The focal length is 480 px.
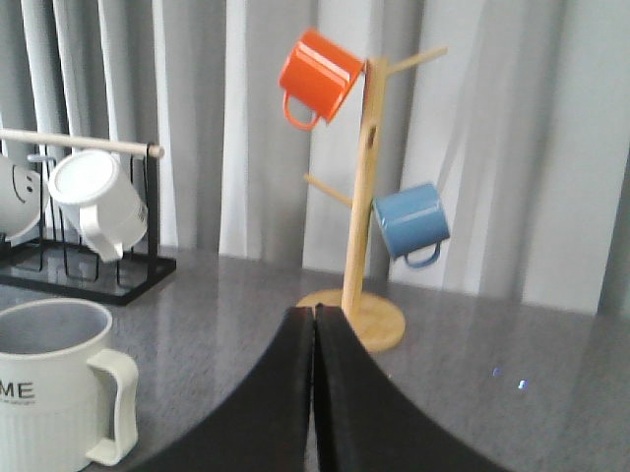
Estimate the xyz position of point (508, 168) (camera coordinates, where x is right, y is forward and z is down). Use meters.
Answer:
(0.265, 0.655, -0.075)

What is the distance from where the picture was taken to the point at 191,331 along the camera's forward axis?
0.53m

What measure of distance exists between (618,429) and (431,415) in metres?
0.16

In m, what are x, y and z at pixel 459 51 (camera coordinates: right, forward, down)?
(0.182, 0.603, -0.214)

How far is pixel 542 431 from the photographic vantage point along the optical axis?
41.5 centimetres

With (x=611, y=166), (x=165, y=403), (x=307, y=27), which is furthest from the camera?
(x=307, y=27)

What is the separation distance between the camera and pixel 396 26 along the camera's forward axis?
625mm

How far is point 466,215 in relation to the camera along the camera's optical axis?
67.3 cm

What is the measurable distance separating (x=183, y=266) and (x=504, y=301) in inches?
17.89

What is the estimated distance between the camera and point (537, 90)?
629 millimetres

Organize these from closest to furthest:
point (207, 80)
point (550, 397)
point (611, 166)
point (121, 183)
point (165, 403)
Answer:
point (165, 403) < point (550, 397) < point (121, 183) < point (611, 166) < point (207, 80)

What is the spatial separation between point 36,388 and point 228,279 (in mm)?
370

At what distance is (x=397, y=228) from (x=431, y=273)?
0.708ft

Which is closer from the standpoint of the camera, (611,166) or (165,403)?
(165,403)

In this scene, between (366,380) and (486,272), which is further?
(486,272)

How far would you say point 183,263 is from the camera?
0.71m

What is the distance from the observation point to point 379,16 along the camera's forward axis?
23.74 inches

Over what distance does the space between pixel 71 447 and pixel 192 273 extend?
1.187 ft

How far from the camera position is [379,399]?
7.5 cm

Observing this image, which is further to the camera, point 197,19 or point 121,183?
point 197,19

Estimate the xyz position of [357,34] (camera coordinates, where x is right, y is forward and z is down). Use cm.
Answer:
(5.8, 61.8, -24.1)

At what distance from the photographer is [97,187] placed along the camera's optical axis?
520 millimetres

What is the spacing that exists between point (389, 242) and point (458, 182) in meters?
0.19
